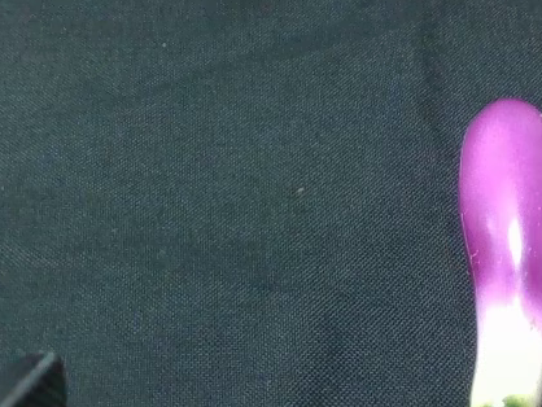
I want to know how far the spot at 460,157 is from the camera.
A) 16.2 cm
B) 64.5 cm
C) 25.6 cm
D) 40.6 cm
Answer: D
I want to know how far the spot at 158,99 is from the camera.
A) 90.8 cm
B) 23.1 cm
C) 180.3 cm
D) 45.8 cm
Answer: D
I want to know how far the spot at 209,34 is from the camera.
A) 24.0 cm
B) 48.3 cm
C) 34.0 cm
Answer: B
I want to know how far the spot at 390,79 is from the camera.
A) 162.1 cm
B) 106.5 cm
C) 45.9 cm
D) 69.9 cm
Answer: C
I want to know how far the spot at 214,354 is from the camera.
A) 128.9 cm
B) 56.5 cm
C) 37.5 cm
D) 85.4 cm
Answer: C
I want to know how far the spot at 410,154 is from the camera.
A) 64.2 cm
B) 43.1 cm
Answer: B
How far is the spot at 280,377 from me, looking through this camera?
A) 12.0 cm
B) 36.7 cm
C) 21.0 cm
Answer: B
